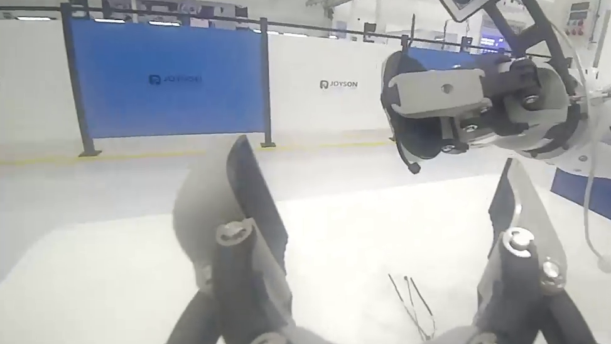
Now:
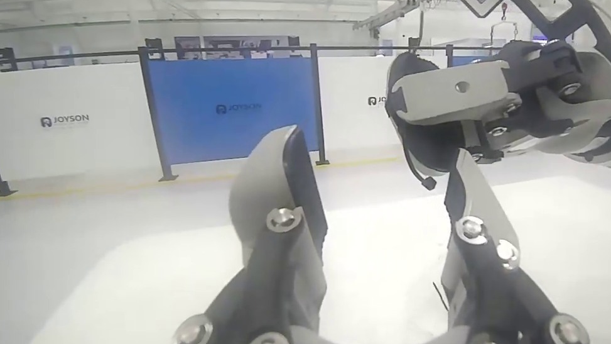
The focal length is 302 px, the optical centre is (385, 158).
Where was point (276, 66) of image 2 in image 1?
[220, 39]
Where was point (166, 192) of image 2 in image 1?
[88, 169]
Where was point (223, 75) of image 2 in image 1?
[159, 42]
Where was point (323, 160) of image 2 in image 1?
[269, 143]
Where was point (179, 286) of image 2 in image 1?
[124, 281]
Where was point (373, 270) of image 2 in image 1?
[331, 262]
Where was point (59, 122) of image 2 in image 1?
out of view
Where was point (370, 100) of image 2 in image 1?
[322, 83]
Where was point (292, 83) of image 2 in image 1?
[239, 58]
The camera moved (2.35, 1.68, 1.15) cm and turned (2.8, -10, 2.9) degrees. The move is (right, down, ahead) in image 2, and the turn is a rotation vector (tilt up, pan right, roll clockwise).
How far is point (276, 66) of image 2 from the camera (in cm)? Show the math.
Same point in image 1: (220, 39)
Lens distortion: small
Corrected for the turn = (220, 39) rotated by (-2.8, 10, -2.9) degrees = (280, 70)
Parallax in x = 280 - 276 = 4 px, too small to triangulate
Estimated depth ≈ 277.8 cm
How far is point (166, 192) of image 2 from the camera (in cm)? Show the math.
Same point in image 1: (88, 169)
Lens distortion: too large to triangulate
Estimated depth ≈ 245.9 cm
